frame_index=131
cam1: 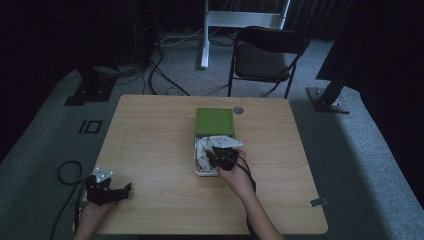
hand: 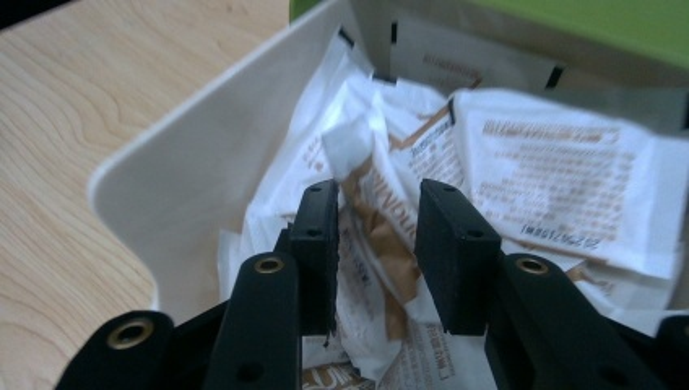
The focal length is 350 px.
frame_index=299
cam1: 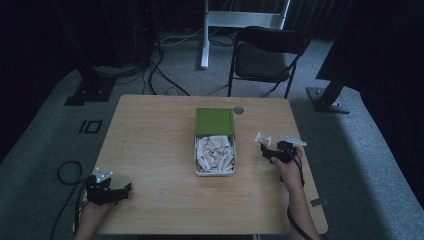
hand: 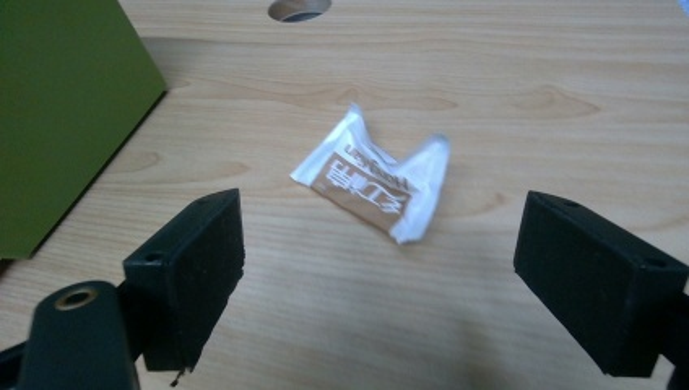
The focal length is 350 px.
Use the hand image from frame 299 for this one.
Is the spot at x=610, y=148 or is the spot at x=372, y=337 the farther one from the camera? spot at x=610, y=148
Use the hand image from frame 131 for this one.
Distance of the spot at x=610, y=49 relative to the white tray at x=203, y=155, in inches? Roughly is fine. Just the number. 4
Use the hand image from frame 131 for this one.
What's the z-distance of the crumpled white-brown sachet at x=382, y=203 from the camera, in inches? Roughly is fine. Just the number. 4
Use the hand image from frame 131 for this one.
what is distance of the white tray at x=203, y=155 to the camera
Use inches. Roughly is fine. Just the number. 4
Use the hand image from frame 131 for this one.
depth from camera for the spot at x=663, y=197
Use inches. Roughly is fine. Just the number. 4
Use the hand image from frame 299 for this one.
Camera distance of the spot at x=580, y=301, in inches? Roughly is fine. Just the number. 3
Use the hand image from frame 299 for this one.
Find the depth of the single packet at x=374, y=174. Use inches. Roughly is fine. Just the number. 6
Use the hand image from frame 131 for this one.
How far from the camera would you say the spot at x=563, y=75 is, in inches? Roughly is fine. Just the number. 5
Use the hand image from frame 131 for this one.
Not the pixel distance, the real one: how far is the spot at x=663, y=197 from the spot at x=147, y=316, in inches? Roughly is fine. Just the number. 5
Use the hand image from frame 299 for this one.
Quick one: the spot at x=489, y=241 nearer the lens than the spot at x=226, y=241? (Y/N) N
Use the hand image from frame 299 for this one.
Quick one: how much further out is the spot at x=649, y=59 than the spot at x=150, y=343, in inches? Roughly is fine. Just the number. 5
